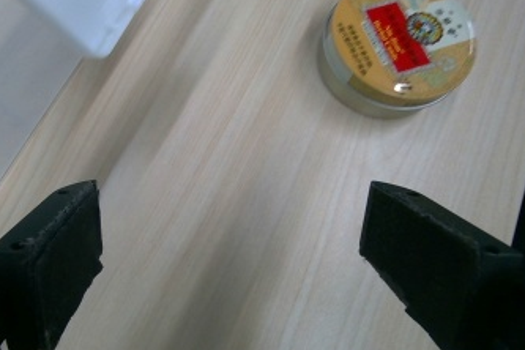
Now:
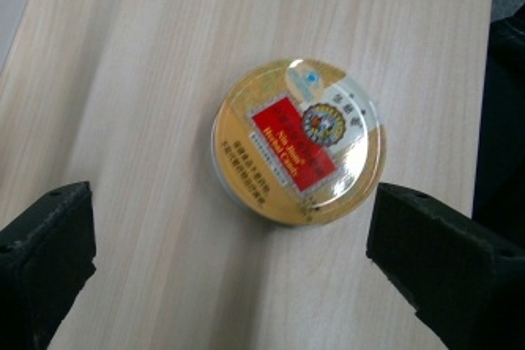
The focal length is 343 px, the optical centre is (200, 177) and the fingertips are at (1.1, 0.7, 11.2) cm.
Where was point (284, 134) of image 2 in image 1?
[390, 28]
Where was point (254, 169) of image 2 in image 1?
[361, 48]
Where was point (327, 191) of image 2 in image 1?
[420, 77]
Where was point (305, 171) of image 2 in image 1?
[403, 58]
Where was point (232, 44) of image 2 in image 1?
out of view
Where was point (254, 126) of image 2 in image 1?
[366, 17]
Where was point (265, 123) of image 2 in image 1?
[376, 17]
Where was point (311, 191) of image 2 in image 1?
[406, 74]
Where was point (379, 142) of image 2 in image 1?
[470, 50]
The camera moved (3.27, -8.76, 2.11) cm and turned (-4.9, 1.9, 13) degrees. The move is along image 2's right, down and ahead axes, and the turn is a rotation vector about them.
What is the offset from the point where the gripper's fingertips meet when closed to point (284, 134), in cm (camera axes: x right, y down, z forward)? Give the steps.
Same point in image 1: (390, 28)
Lens distortion: small
Corrected for the turn = (390, 28) rotated by (4.9, -1.9, -13) degrees = (341, -45)
Shift in y = -45 − 134 = -179 px
Pixels from centre = -45 − 177 = -222 px
Depth = (focal length × move down − pixels from centre × move ahead) / shift = (343 × (-8.76) − (-222) × 2.11) / (-179) = (-3004.68 − (-468.42)) / (-179) = -2536.26 / (-179) = 14.2 cm
Right of the camera = (x − centre x) × depth / focal length = (284 − 200) × 14.2 / 343 = 3.5 cm
Down from the camera = (y − centre y) × depth / focal length = (134 − 177) × 14.2 / 343 = -1.8 cm
Offset = (right, down, depth) − fingertips = (3.5, -1.8, 14.2) − (1.1, 0.7, 11.2) = (2.4, -2.5, 3.0) cm
Between the fingers? no
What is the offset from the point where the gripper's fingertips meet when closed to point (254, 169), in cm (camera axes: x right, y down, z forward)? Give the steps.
Same point in image 1: (361, 48)
Lens distortion: small
Corrected for the turn = (361, 48) rotated by (4.9, -1.9, -13) degrees = (317, -18)
Shift in y = -18 − 169 = -187 px
Pixels from centre = -18 − 177 = -195 px
Depth = (focal length × move down − pixels from centre × move ahead) / shift = (343 × (-8.76) − (-195) × 2.11) / (-187) = (-3004.68 − (-411.45)) / (-187) = -2593.23 / (-187) = 13.9 cm
Right of the camera = (x − centre x) × depth / focal length = (254 − 200) × 13.9 / 343 = 2.2 cm
Down from the camera = (y − centre y) × depth / focal length = (169 − 177) × 13.9 / 343 = -0.3 cm
Offset = (right, down, depth) − fingertips = (2.2, -0.3, 13.9) − (1.1, 0.7, 11.2) = (1.1, -1.0, 2.7) cm
Between the fingers? no
